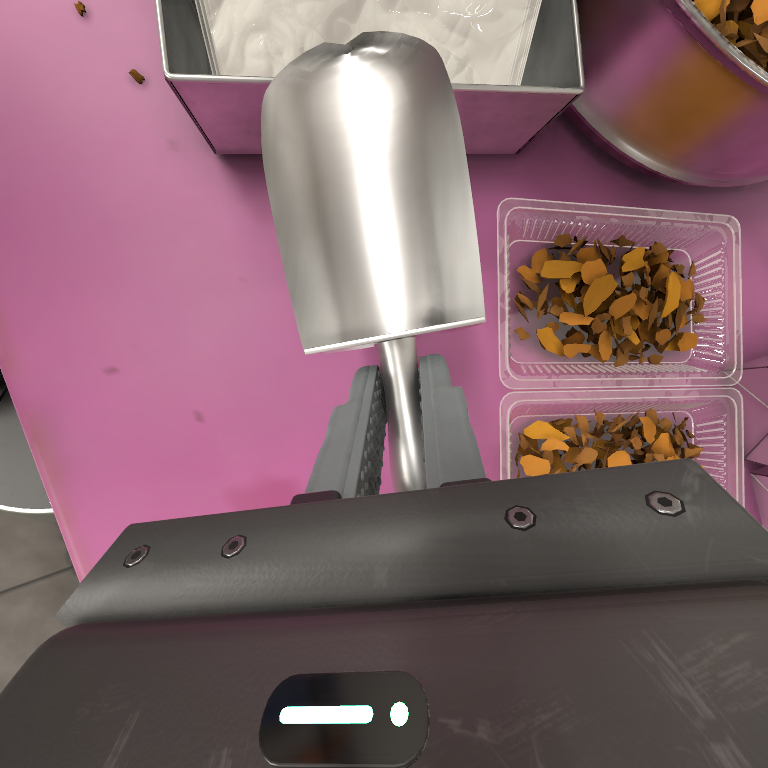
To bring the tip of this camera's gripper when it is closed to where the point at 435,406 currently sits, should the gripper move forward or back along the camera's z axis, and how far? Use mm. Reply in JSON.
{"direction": "back", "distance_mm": 43}

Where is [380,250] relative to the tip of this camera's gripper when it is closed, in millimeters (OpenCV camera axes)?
(-10, -60, 10)

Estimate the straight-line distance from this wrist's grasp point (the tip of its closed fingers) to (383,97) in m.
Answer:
0.12

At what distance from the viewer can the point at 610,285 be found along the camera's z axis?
258mm

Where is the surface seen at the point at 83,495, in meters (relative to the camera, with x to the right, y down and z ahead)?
(-0.195, 0.073, 0.228)

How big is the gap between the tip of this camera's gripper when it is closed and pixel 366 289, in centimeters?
4.6

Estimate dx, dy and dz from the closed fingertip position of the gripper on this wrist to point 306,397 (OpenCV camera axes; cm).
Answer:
(-6.4, 1.1, 9.9)

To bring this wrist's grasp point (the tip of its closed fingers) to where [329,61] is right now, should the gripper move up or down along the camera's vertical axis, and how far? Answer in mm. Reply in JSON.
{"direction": "up", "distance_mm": 143}

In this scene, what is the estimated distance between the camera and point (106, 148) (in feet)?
0.76

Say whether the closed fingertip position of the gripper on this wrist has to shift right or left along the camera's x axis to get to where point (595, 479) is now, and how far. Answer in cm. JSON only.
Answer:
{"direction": "right", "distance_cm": 2.7}

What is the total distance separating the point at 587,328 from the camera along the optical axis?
268 mm

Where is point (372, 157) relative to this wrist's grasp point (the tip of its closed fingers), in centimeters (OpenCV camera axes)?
(-1.3, -10.1, 0.7)

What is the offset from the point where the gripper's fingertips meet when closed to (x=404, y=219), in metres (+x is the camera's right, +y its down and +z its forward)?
(0.001, -0.072, 0.004)

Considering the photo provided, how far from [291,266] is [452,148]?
77mm

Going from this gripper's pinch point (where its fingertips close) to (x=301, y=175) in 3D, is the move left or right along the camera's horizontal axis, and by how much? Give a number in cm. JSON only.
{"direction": "left", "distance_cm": 4.4}

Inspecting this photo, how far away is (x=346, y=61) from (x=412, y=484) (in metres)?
0.19

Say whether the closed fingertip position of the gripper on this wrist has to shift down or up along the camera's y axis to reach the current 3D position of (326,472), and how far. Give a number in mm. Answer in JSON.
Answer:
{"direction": "down", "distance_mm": 26}

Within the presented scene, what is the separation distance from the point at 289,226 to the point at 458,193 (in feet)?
0.23

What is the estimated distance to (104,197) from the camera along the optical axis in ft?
0.76

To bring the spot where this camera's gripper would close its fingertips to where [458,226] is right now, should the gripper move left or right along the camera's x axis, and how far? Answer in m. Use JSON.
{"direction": "right", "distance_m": 0.021}
